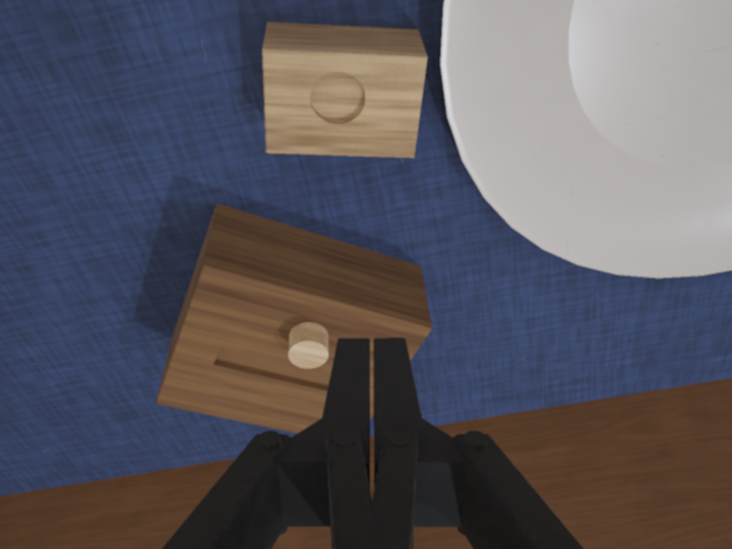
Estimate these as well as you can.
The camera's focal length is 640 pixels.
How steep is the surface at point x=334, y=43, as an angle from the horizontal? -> Approx. 90°
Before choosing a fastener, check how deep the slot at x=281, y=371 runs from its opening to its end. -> Approx. 0.004 m
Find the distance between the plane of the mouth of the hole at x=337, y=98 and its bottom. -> Approx. 0.003 m
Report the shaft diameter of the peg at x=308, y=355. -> Approx. 0.018 m
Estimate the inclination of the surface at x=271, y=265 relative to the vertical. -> Approx. 0°
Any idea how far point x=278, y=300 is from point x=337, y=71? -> Approx. 0.104 m
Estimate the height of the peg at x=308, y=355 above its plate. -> Approx. 0.012 m
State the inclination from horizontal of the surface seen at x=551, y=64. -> Approx. 17°
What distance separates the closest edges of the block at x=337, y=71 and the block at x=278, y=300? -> Approx. 0.051 m
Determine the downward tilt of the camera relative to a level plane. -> Approx. 50°
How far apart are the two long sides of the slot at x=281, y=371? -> Approx. 0.012 m
